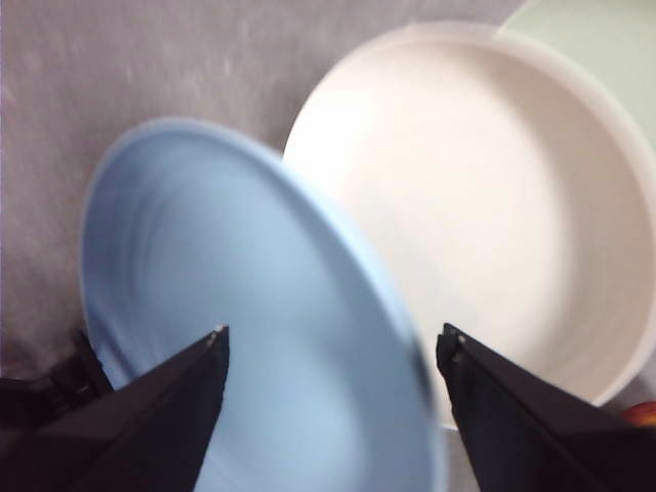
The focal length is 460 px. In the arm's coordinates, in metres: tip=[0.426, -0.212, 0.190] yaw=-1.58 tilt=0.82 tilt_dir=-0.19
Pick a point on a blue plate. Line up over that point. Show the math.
Blue plate: at (237, 309)
Going straight down, the gripper lands at: (305, 380)
Gap right in the picture ≈ -0.029 m
Gap up in the picture ≈ 0.031 m
Picture right, in the arm's axes = (cos(yaw), sin(yaw)) = (cos(-1.58), sin(-1.58)) = (-0.009, -1.000)
Picture up, in the arm's axes = (-sin(yaw), cos(yaw)) = (1.000, -0.009)
Move = gap right * picture right + gap up * picture up = -0.029 * (-0.009, -1.000) + 0.031 * (1.000, -0.009) = (0.031, 0.029) m
Target = tip + move = (0.426, -0.212) + (0.031, 0.029) = (0.457, -0.183) m
Distance to move = sqrt(0.031^2 + 0.029^2) = 0.042 m
Lined up before moving (within 0.02 m)? 0.042 >= 0.02, so no
